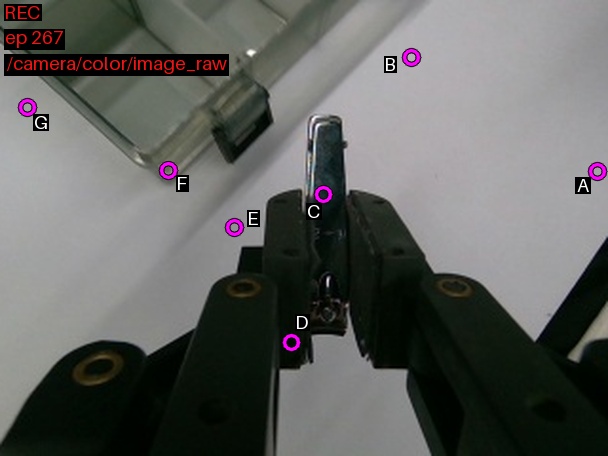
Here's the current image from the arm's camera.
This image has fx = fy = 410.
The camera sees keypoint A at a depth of 20.1 cm.
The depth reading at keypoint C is 9.5 cm.
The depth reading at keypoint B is 20.0 cm.
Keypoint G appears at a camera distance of 17.4 cm.
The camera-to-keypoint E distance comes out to 17.5 cm.
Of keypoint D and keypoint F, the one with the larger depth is keypoint F.
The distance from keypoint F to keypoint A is 20.0 cm.
